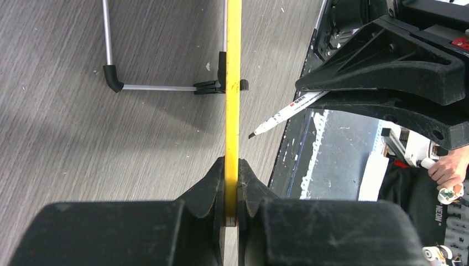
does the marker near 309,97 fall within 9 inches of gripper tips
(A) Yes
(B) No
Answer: A
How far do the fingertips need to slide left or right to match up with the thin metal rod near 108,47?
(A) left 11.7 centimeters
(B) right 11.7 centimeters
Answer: A
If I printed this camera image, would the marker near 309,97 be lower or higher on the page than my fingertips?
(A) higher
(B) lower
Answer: A
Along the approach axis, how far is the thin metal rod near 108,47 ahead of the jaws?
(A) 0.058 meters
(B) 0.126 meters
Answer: B
